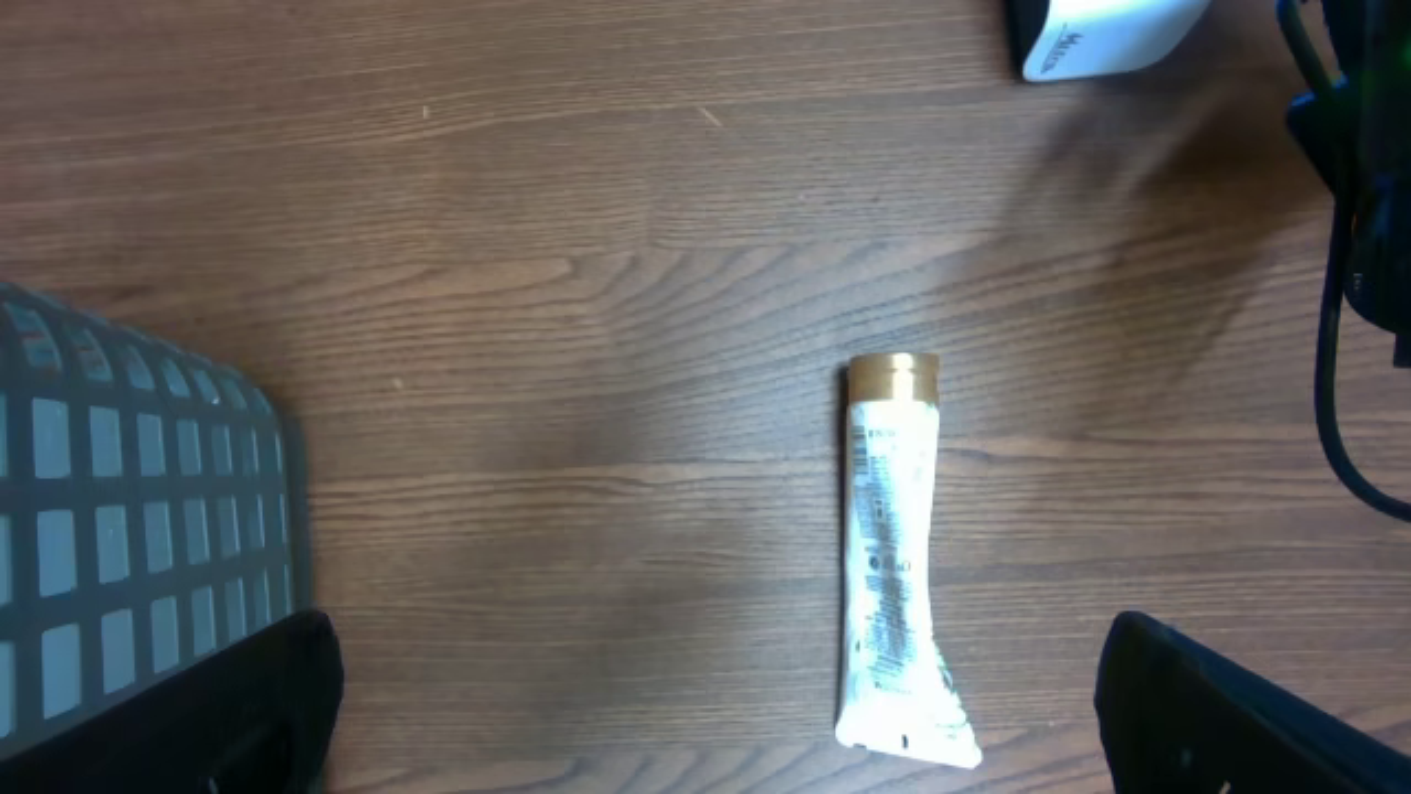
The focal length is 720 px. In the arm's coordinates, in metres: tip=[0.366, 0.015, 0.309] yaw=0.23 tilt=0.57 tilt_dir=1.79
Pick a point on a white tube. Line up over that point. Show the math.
White tube: at (898, 715)
Going straight down, the gripper lands at: (702, 520)
Offset right in the picture ~ 0.101 m
Offset up in the picture ~ -0.096 m
Picture right, in the arm's axes = (cos(yaw), sin(yaw)) = (cos(0.23), sin(0.23)) = (0.974, 0.228)
Picture up, in the arm's axes = (-sin(yaw), cos(yaw)) = (-0.228, 0.974)
Move = offset right * picture right + offset up * picture up = 0.101 * (0.974, 0.228) + (-0.096) * (-0.228, 0.974) = (0.120, -0.070) m
Target = tip + move = (0.366, 0.015) + (0.120, -0.070) = (0.486, -0.055) m
Length of the move = sqrt(0.120**2 + (-0.070)**2) = 0.139 m
Lined up before the move (within 0.02 m)? 0.139 >= 0.02, so no
